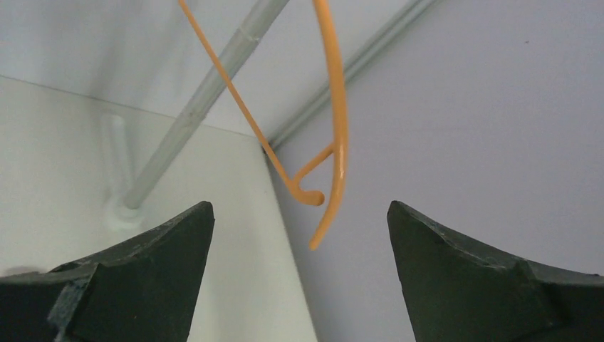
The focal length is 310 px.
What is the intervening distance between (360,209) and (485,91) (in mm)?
307

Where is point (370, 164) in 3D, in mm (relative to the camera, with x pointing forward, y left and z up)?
(632, -134, 14)

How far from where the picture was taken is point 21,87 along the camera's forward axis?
477 millimetres

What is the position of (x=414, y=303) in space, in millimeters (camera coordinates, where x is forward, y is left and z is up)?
(115, -41, -50)

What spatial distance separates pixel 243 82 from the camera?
638 mm

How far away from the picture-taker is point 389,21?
23.88 inches

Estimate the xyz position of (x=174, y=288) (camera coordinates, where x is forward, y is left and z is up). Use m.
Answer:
(0.102, 0.043, -0.039)

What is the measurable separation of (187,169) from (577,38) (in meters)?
0.67

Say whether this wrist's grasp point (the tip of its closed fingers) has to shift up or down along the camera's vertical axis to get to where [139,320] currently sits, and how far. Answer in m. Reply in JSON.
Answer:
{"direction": "down", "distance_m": 0.023}

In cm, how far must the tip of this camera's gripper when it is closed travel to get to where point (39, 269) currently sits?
41.5

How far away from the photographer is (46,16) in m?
0.42

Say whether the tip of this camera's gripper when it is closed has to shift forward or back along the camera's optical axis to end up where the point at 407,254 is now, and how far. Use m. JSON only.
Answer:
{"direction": "back", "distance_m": 0.029}

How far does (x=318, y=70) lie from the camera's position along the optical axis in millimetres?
673

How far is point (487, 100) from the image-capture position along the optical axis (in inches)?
19.45

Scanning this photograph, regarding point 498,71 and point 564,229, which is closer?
point 564,229

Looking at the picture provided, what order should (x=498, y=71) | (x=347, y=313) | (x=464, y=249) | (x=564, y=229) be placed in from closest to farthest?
(x=464, y=249)
(x=564, y=229)
(x=498, y=71)
(x=347, y=313)

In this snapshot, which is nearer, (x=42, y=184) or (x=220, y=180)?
(x=42, y=184)

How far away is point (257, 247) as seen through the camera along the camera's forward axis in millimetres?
628

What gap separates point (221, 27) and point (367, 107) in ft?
1.06

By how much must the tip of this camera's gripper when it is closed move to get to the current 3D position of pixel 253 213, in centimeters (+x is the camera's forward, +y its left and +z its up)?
(51.9, 10.9, -7.5)

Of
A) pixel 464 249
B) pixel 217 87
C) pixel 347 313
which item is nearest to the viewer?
pixel 464 249

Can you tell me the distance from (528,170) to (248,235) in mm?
496

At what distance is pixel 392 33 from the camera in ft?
2.01

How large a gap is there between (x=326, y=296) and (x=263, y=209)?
9.25 inches

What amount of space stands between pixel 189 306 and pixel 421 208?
1.645 ft

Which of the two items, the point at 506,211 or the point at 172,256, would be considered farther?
the point at 506,211

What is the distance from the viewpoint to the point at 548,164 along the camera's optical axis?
42.9cm
